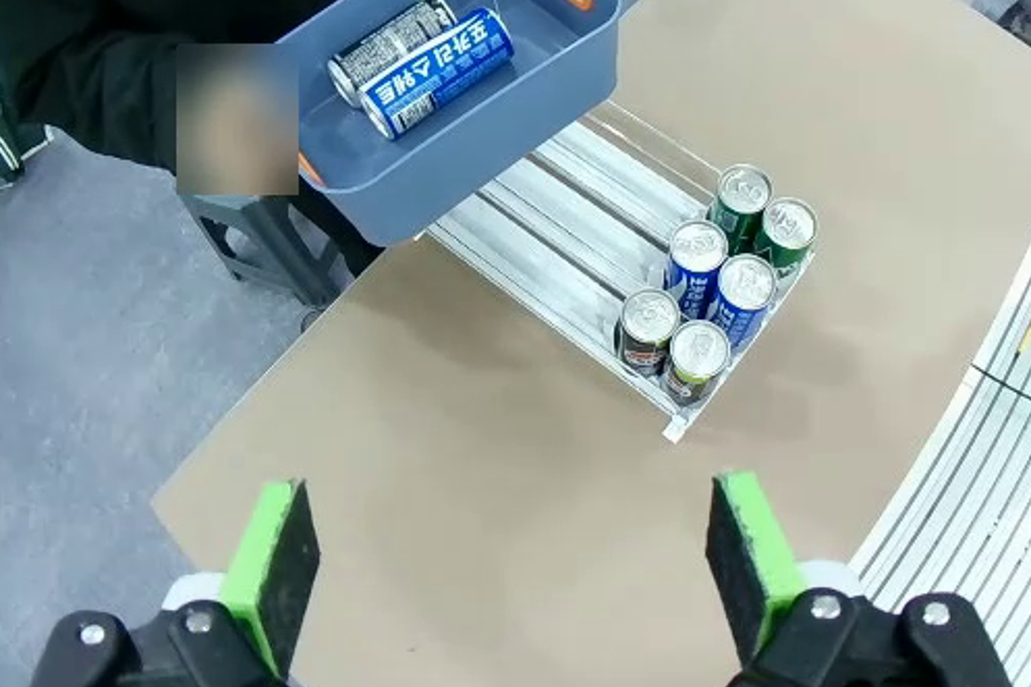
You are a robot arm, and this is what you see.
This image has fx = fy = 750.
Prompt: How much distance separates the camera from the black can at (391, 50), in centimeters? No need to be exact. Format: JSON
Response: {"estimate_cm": 61}

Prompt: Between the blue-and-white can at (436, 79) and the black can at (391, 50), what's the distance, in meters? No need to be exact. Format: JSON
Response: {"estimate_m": 0.05}

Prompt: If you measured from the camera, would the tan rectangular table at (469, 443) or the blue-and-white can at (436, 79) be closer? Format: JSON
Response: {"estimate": "blue-and-white can"}

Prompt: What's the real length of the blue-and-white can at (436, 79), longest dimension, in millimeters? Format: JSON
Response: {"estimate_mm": 135}

